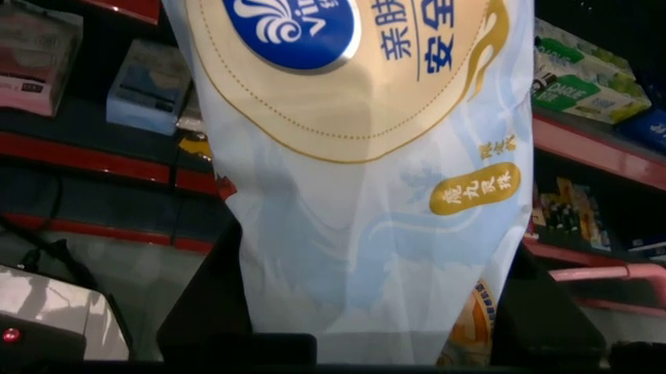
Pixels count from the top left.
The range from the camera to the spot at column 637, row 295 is 151.4 cm.
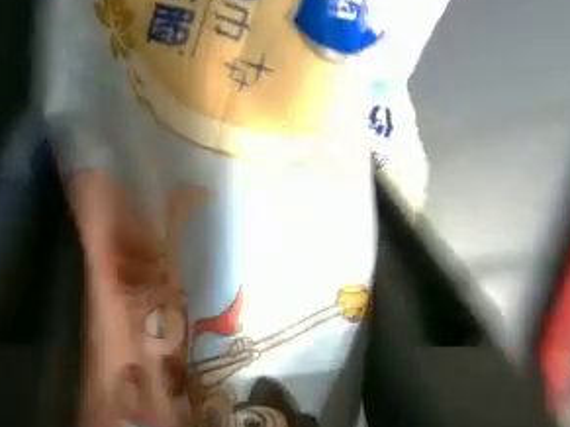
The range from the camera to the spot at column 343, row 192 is 8.4 cm.
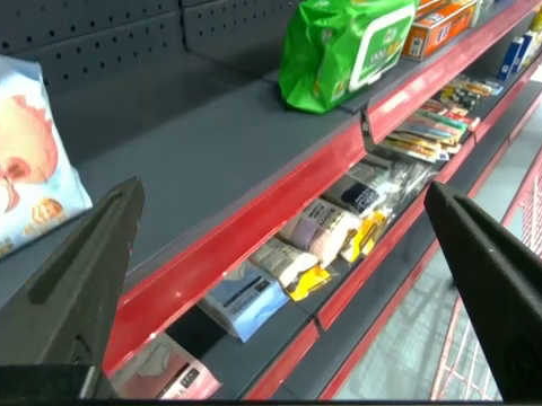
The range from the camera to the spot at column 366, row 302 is 115.3 cm.
